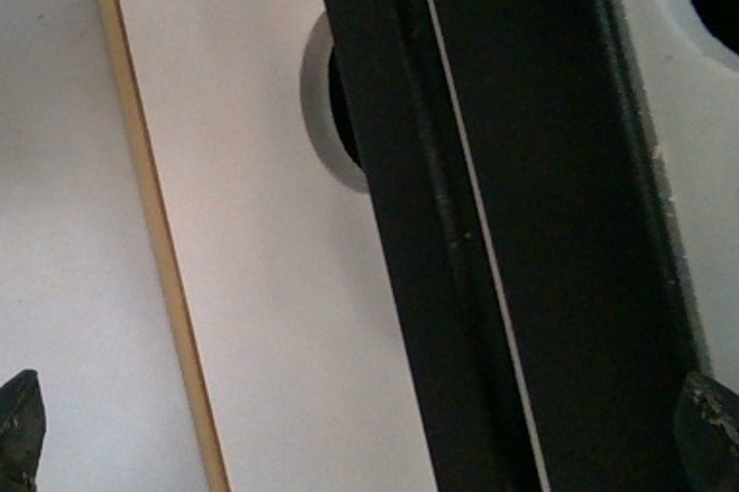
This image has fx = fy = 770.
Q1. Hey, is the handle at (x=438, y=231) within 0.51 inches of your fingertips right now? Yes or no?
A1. No.

